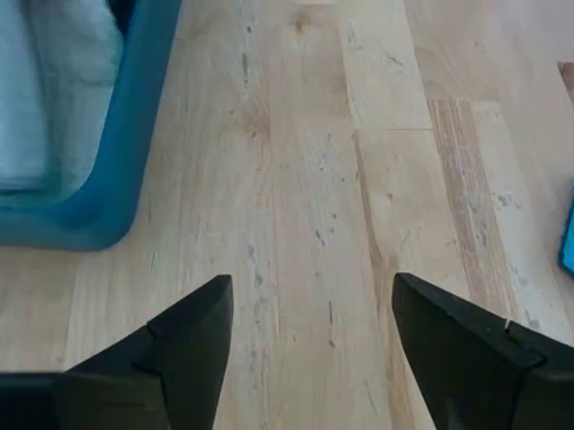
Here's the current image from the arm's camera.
distance the surface at (37, 117) to the surface at (417, 180) - 7.3 inches
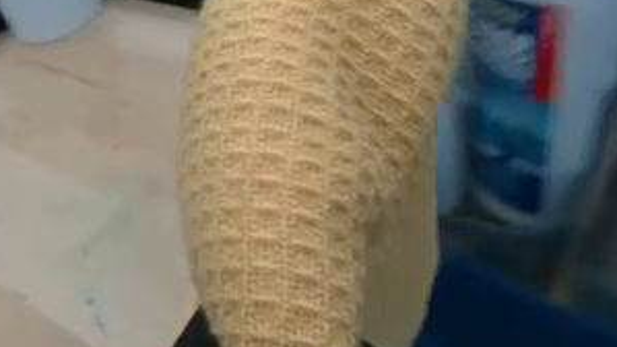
distance the surface at (54, 321) to the surface at (421, 79) - 14.1 inches
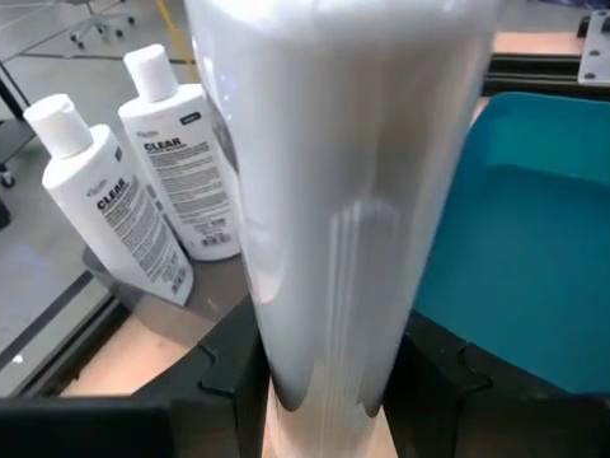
distance the surface at (517, 182) to the surface at (109, 93) - 120.5 inches
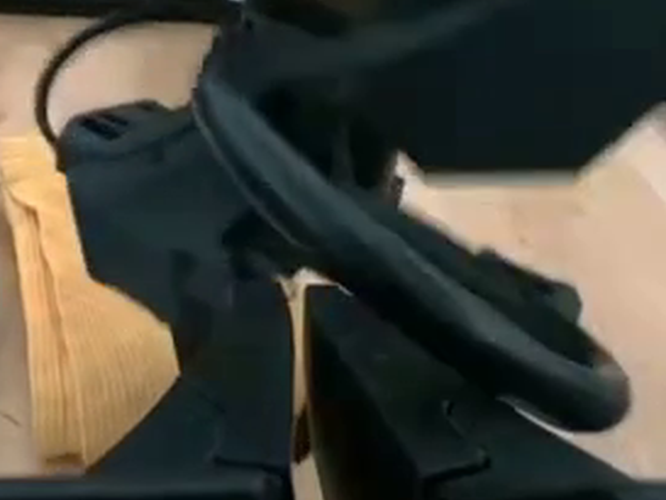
distance the surface at (272, 315) to the surface at (462, 393) - 1.0 inches
